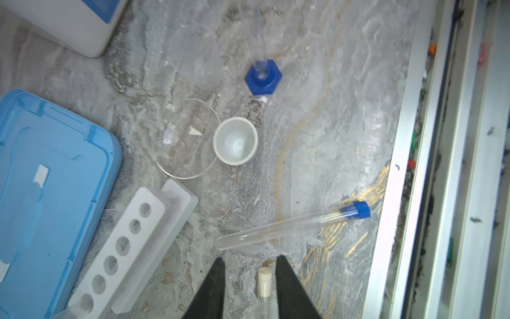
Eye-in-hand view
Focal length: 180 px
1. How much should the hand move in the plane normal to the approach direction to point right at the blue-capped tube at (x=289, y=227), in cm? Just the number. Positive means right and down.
(+4.5, +5.6)
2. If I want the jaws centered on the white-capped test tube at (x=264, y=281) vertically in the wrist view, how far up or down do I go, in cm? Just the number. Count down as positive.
+9.1
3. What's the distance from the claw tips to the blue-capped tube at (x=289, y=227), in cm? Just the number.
10.9
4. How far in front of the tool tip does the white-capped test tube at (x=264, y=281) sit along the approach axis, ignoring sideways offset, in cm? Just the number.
5.0
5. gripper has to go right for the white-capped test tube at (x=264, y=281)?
yes
